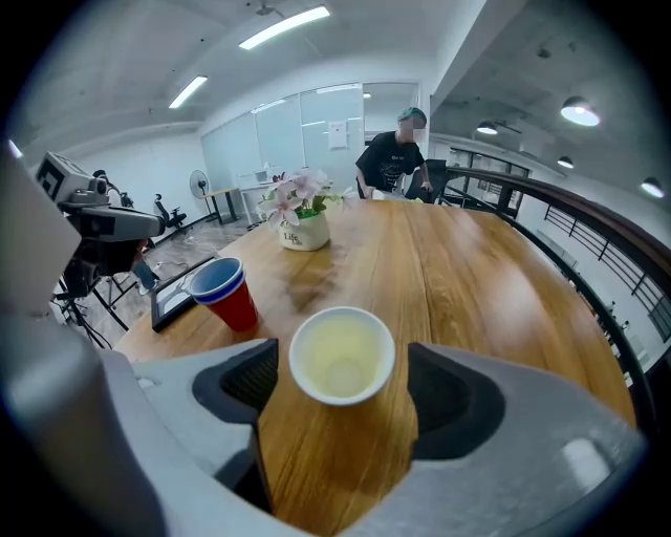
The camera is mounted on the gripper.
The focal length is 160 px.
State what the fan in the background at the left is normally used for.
It is used to move air and keep people cool.

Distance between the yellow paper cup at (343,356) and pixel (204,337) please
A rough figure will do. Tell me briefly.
Estimated: 0.21 m.

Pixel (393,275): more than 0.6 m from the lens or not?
Nope.

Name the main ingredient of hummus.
Chickpeas

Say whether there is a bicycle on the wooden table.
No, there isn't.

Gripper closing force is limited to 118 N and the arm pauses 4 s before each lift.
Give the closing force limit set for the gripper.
118 N

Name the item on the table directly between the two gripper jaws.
A white cup

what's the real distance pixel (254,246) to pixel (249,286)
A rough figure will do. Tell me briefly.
Around 0.18 m, point to point.

